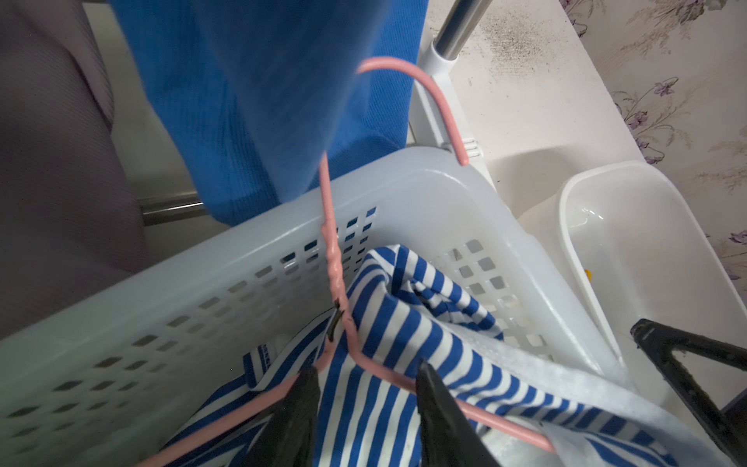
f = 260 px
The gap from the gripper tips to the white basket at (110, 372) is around 93 mm.
